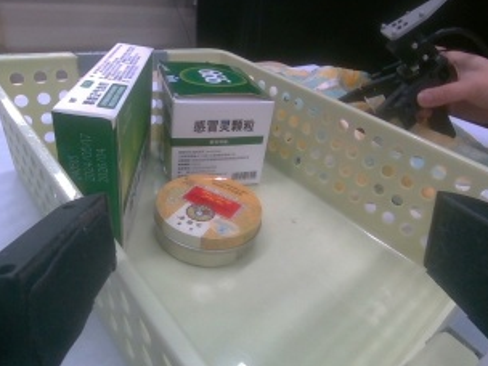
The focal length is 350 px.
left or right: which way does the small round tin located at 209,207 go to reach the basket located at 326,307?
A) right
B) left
A)
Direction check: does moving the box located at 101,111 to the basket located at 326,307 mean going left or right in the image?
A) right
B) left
A)
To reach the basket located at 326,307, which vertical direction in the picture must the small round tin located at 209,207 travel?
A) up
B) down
B)
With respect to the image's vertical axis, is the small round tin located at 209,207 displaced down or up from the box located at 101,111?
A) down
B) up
A)
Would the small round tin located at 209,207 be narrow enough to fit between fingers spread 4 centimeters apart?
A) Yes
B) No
B)
